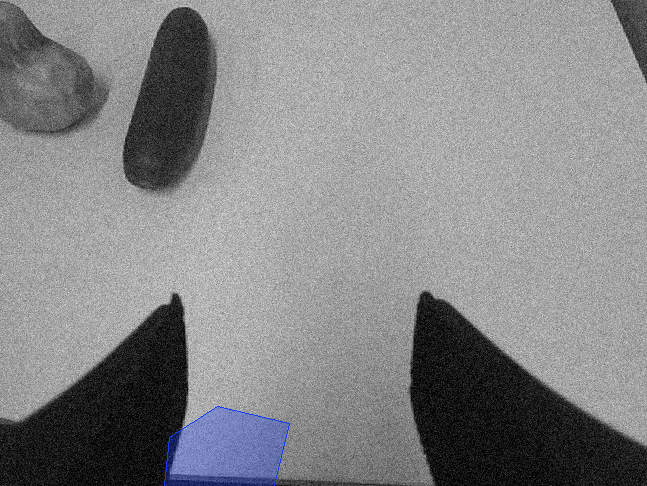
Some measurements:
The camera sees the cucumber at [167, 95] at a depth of 395mm.
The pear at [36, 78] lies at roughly 379mm from the camera.
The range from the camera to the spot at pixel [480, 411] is 85mm.
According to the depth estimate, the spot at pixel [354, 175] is 417mm from the camera.
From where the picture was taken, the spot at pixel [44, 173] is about 403mm away.
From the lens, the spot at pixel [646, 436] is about 331mm away.
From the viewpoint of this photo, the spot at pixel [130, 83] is 454mm away.
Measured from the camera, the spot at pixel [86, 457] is 70mm away.
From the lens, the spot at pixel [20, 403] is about 321mm away.
